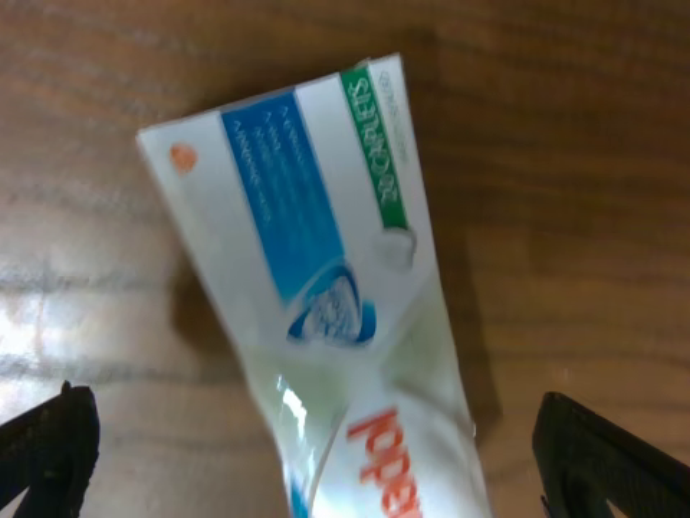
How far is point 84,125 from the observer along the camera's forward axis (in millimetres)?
104

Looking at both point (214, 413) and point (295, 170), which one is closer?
point (295, 170)

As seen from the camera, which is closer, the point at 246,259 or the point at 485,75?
the point at 246,259

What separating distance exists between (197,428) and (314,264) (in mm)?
72

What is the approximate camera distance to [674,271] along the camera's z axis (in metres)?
0.142

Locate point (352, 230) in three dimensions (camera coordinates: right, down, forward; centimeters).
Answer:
(0.1, -0.5, 8.8)

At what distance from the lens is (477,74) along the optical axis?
0.385 feet

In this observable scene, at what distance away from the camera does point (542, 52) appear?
119 mm

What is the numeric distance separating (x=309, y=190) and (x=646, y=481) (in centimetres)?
6.7

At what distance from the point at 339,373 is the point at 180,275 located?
0.167 feet

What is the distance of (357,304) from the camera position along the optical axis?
9.1 cm

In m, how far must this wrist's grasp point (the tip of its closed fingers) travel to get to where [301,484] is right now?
0.015

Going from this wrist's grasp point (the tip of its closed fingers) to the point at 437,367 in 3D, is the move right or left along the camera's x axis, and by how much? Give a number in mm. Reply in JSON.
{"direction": "right", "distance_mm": 26}

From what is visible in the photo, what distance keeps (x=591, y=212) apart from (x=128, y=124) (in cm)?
12.3

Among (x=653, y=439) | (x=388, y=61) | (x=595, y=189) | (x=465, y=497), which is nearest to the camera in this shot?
(x=388, y=61)

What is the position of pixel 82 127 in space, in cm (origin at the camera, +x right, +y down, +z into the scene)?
(-6.1, -3.1, 10.4)

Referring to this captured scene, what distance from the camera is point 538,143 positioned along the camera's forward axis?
0.125 metres

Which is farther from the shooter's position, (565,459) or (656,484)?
(565,459)

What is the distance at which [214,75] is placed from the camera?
0.349 feet

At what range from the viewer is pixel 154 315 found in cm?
11.8

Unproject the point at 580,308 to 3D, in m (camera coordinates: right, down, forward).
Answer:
(0.068, 0.014, 0.140)

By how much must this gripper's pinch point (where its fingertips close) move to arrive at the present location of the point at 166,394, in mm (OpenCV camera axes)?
(-43, 3, 30)

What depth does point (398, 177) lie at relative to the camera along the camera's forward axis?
9.0 cm

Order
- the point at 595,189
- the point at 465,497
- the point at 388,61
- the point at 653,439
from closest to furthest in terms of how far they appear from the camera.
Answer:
the point at 388,61
the point at 465,497
the point at 595,189
the point at 653,439

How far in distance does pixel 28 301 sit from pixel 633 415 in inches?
7.09

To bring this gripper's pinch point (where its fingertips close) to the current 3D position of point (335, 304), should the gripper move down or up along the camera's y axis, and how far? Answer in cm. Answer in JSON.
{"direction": "up", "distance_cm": 2.6}

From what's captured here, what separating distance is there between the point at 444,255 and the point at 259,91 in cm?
6.4
